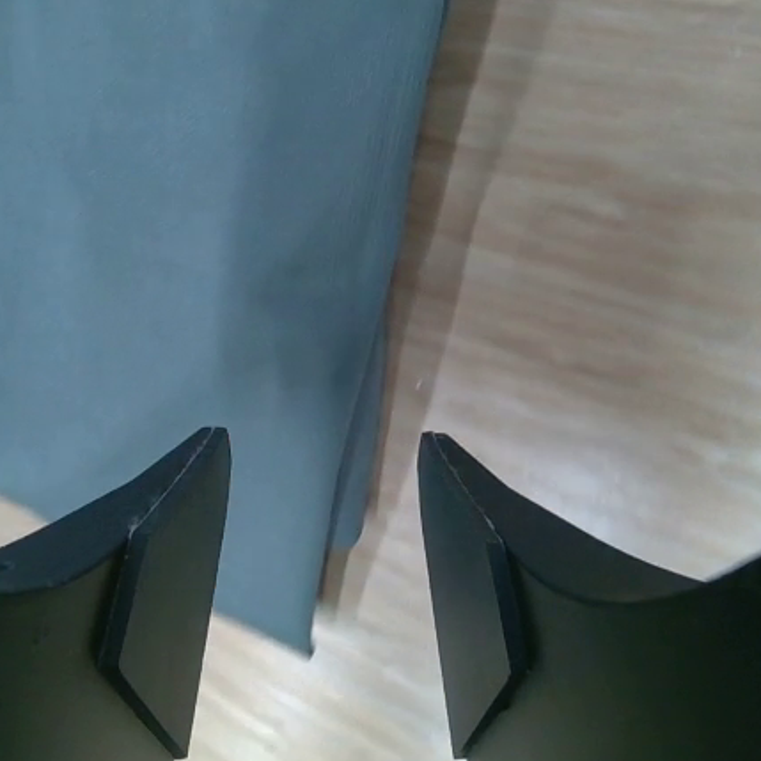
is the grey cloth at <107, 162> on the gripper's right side no
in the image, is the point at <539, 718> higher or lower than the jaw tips In the image, the point at <539, 718> appears lower than the jaw tips.
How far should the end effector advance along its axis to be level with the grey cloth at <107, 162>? The grey cloth at <107, 162>: 83 mm.
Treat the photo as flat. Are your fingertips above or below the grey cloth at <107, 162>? In the photo, the fingertips are below the grey cloth at <107, 162>.
